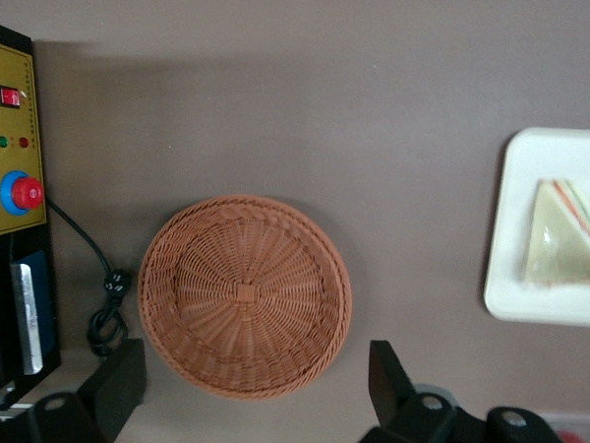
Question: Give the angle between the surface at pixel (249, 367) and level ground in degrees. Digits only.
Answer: 42

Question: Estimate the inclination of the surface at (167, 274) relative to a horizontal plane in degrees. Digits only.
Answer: 56

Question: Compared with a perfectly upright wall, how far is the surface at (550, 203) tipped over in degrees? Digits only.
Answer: 89

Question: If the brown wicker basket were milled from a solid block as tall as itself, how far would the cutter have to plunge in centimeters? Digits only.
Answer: 4.4

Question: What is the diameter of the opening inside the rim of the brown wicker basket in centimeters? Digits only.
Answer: 27.4

